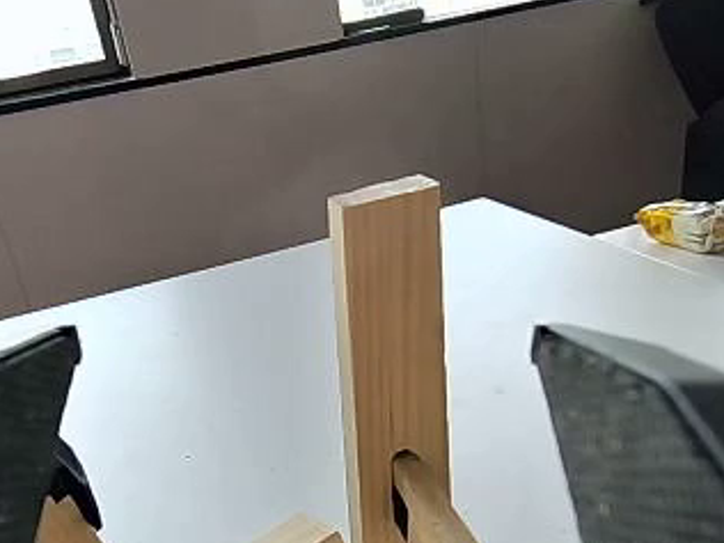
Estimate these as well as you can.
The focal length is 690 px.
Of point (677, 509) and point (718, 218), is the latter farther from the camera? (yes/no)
yes
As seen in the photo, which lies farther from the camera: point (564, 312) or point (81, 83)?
point (81, 83)
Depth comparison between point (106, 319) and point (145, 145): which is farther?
point (145, 145)
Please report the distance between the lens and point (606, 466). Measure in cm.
8.5 cm
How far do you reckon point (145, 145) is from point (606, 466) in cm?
149.4 cm
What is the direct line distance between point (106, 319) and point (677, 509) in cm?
79.3 cm
